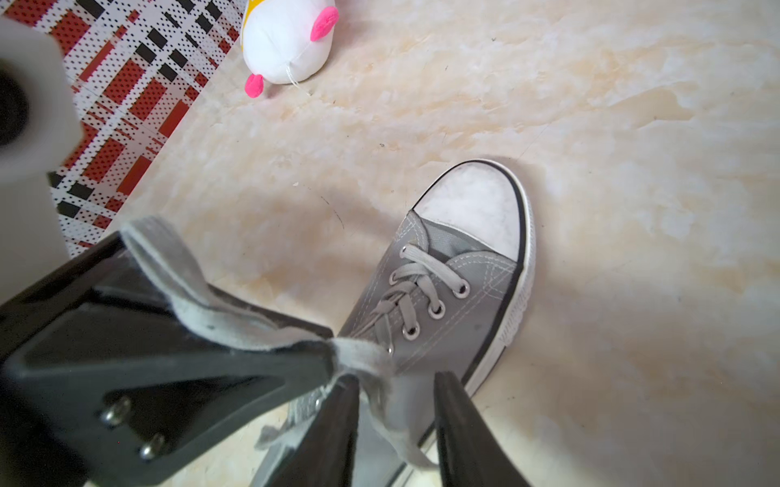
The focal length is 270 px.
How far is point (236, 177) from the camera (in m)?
0.329
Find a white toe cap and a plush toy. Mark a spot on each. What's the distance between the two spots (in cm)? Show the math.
White toe cap: pixel (469, 201), depth: about 16.6 cm
Plush toy: pixel (288, 27), depth: about 28.8 cm
Offset in the image plane: about 24.5 cm
Depth offset = 28.8 - 16.6 = 12.2 cm
Distance = sqrt(offset in the image plane^2 + depth offset^2) = sqrt(24.5^2 + 12.2^2) = 27.4 cm
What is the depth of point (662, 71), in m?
0.186
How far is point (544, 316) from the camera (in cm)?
15.9
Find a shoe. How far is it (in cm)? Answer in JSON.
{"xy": [440, 307], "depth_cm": 14.5}
